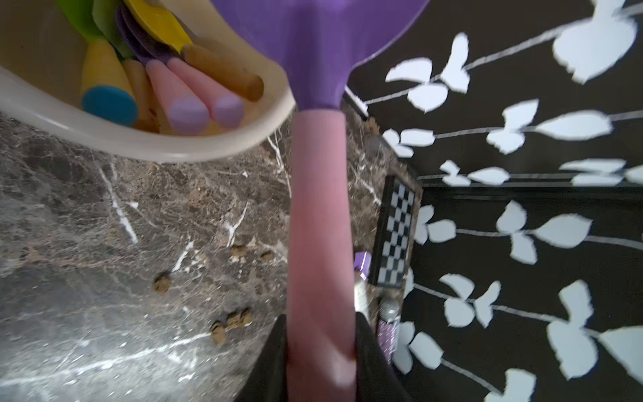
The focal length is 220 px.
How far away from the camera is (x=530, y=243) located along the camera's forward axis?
0.631 metres

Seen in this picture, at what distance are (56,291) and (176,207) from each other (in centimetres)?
12.6

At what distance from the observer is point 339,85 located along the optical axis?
75 millimetres

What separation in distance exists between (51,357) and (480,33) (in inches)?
25.73

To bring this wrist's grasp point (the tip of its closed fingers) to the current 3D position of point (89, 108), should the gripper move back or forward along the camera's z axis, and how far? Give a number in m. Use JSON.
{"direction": "forward", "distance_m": 0.028}

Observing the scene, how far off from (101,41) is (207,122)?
0.370ft

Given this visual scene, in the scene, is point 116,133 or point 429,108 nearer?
point 116,133

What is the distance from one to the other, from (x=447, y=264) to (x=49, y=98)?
2.941 ft

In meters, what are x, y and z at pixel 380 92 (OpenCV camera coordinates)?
(0.150, -0.222, 0.525)

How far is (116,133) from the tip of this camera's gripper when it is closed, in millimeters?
127

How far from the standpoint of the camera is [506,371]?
0.572 metres

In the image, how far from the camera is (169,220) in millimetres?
284

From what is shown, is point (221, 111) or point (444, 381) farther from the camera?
point (221, 111)

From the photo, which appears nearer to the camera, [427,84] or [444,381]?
[444,381]

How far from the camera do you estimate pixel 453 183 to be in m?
0.787

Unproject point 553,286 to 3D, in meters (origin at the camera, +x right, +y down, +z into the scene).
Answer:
(0.605, 0.217, 0.571)

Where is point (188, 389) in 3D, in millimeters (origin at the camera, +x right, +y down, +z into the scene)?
(-34, 49, 60)

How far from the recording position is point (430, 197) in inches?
34.34

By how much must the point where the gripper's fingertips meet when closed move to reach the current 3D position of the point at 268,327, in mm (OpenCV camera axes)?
(-81, 162, 291)

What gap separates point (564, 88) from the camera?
15.07 inches

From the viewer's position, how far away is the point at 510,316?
0.605 meters

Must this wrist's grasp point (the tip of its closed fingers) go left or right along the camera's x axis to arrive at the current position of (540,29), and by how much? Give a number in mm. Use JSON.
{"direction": "right", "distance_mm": 321}

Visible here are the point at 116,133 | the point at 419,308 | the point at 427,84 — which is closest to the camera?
the point at 116,133

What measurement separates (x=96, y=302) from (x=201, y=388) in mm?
276

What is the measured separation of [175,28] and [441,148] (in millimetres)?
646

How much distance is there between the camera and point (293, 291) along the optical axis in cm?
7.2

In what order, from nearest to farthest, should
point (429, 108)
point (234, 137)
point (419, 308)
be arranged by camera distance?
point (234, 137), point (429, 108), point (419, 308)
